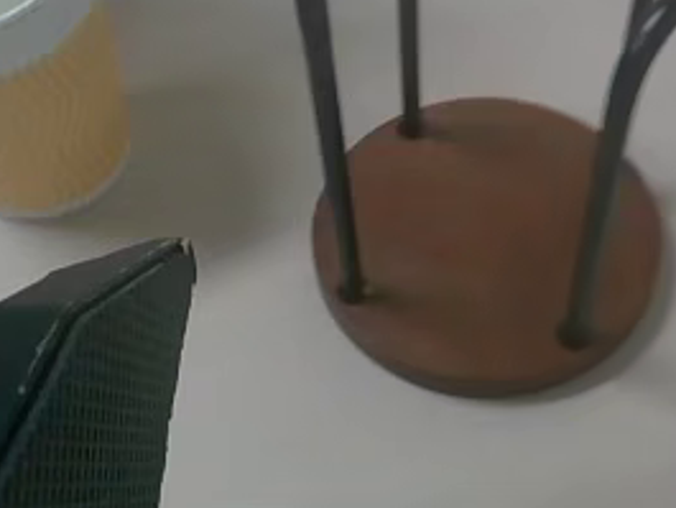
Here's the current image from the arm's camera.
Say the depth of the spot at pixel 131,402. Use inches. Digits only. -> 3.4
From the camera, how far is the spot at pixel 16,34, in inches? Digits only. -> 10.5
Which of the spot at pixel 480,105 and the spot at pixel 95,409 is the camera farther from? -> spot at pixel 480,105
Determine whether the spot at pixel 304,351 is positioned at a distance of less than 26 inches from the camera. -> Yes.
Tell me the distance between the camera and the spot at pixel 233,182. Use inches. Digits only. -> 12.9
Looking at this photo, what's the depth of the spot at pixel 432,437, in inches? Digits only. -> 10.7
